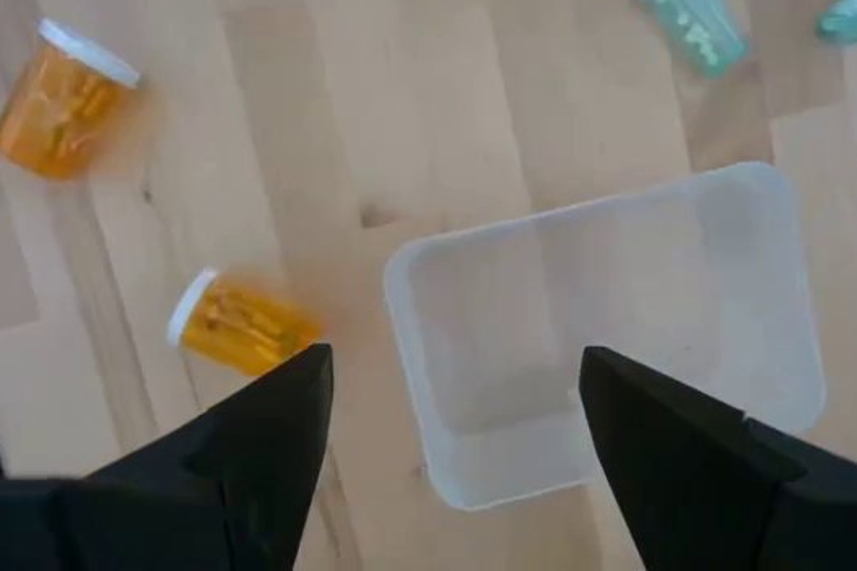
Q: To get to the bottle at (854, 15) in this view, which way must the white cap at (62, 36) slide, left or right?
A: right
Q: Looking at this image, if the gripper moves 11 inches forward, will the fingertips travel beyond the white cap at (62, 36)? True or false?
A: true
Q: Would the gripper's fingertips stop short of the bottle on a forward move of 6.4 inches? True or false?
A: true
